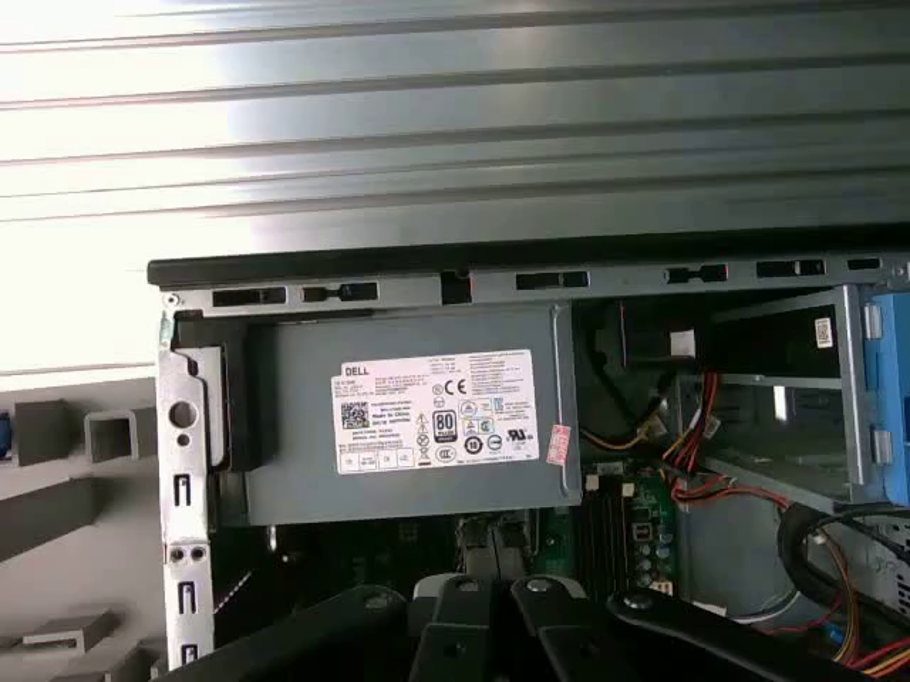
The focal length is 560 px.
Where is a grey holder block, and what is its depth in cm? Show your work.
Location: (43, 425)
Edges: (37, 402), (37, 462)
Size in the image = 462 - 402 = 60 px
Real size ≈ 3.6 cm
Distance from the camera = focal length * real size / size in the image = 560 * 3.6 / 60 = 33.6 cm
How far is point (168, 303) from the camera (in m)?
0.204
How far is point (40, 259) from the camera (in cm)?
36.9
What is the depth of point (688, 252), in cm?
20.9
